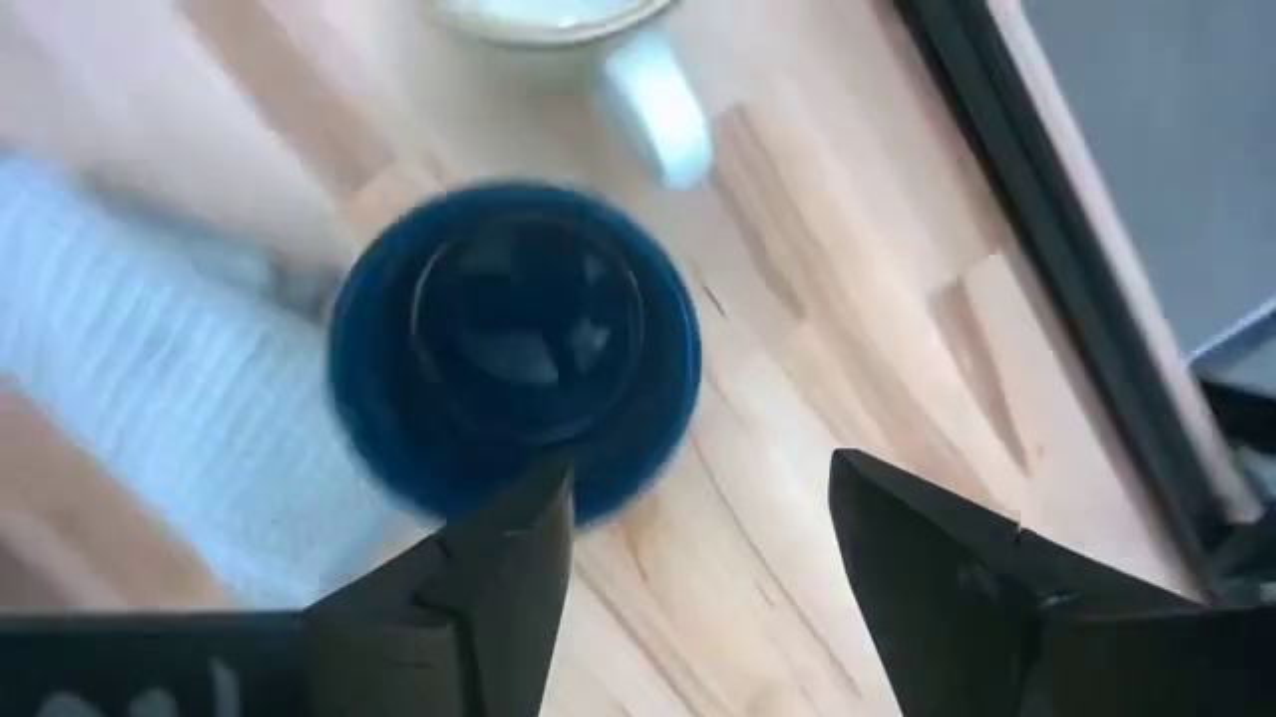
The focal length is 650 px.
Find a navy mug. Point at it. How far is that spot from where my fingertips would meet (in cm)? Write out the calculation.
Where the fingertips would meet: pixel (703, 472), depth ~ 10.9 cm
Navy mug: pixel (515, 337), depth ~ 24.6 cm
Ahead = object depth - fingertip depth = 24.6 - 10.9 = 13.7 cm
Right of the fingertips ~ -5.8 cm
Down from the fingertips ~ -2.8 cm
Total distance = sqrt(ahead**2 + right**2 + down**2) = sqrt(13.7**2 + (-5.8)**2 + (-2.8)**2) = 15.1 cm
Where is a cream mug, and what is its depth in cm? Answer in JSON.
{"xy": [561, 36], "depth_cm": 14.8}
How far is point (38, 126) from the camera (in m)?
0.233
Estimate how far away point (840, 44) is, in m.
0.262
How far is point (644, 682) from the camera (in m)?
0.312
